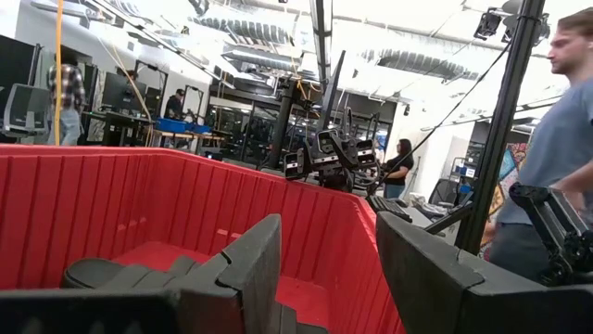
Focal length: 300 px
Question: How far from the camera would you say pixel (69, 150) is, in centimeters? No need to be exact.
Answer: Somewhere near 39 centimeters.

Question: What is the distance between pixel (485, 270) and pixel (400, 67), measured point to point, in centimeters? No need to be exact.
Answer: It's about 474 centimeters.

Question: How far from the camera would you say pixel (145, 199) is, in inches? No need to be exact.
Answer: Roughly 23 inches from the viewpoint.

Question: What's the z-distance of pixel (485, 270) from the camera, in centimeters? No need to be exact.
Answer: Roughly 6 centimeters from the viewpoint.

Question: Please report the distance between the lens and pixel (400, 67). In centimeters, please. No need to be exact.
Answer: I'd estimate 432 centimeters.

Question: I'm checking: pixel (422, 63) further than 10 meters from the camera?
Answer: no

